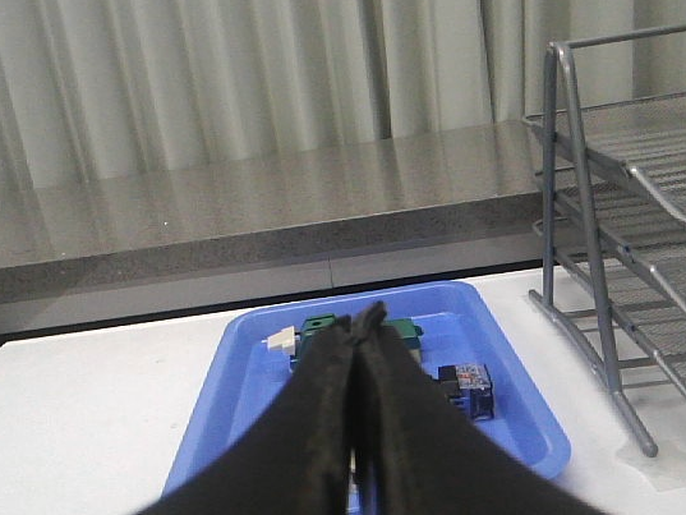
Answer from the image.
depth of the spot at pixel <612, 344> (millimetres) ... 457
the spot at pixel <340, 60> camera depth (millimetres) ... 1265
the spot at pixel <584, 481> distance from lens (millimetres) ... 409
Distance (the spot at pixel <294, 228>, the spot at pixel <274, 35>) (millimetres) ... 665
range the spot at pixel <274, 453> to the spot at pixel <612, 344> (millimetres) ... 433
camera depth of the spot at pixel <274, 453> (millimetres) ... 76
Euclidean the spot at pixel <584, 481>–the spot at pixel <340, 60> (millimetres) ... 1028
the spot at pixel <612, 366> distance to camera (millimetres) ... 461
